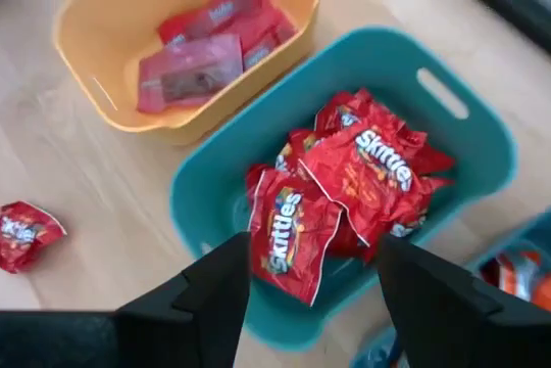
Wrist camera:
Operator: If fog creeps into the image from the bottom edge, which of the pinkish packet at (192, 70) or the red candy packet at (29, 229) is swallowed first?
Robot: The red candy packet.
Operator: When passing the pinkish packet at (192, 70) over to the red candy packet at (29, 229), does the object travel leftward in the photo?
Robot: Yes.
Operator: In the camera image, which way should you not move to go from the pinkish packet at (192, 70) toward the red candy packet at (29, 229), left or right?
Robot: Right.
